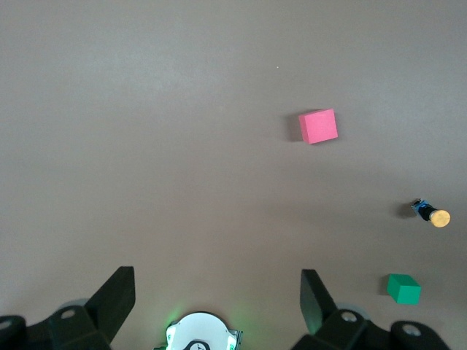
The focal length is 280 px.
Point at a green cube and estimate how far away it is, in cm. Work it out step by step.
Position in the image: (404, 289)
Edges: (402, 303), (406, 274)
Size in the image = √((406 − 402)² + (303 − 274)²) = 29 px
Physical size ≈ 7.1 cm
Distance = focal length × physical size / size in the image = 280 × 7.1 / 29 = 68.6 cm
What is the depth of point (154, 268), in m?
0.72
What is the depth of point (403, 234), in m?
0.68
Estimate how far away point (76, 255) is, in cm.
72.1
